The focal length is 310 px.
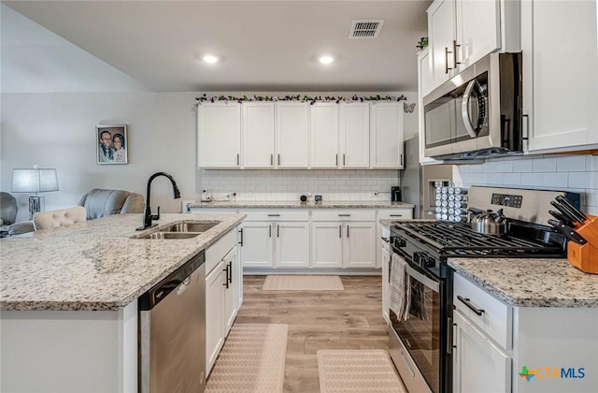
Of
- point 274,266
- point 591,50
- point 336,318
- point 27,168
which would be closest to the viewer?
point 591,50

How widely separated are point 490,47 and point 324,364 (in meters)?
2.07

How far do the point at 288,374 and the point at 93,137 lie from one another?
470cm

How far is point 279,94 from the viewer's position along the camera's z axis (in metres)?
4.57

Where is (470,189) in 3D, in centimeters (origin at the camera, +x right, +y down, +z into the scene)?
(121, -5, 219)

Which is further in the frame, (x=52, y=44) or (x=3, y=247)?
(x=52, y=44)

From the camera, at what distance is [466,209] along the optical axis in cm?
221

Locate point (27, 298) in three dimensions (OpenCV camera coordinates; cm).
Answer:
(-81, 30, 93)

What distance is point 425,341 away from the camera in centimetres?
149

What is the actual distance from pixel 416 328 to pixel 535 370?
0.71m

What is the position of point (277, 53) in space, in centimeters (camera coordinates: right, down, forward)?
(-23, -147, 319)

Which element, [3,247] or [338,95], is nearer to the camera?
[3,247]

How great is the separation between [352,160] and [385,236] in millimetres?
1997

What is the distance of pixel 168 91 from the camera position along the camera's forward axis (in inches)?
181

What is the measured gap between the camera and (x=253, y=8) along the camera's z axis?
235 cm

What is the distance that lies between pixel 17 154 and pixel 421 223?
20.0 ft

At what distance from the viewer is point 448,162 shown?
7.39 ft

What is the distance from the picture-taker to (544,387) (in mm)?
918

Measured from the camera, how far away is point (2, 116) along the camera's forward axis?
491cm

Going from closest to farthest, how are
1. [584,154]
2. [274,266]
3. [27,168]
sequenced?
[584,154] → [274,266] → [27,168]

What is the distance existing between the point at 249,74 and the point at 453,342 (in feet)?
11.6

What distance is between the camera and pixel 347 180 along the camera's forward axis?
180 inches
